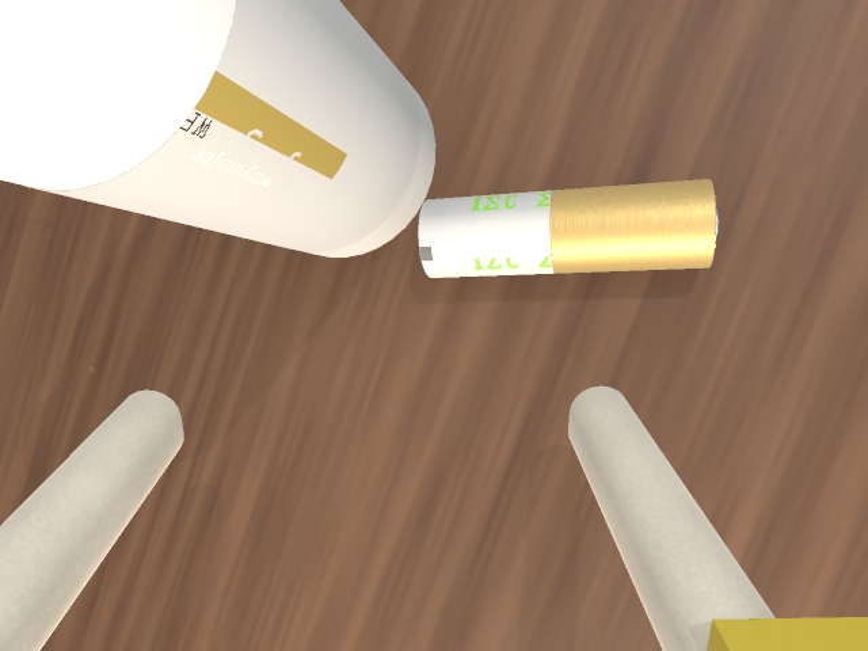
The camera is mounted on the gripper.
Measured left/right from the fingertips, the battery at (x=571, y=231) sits 0.045 meters to the right.
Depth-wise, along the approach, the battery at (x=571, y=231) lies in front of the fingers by 0.025 meters.
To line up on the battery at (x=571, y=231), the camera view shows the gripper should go up.
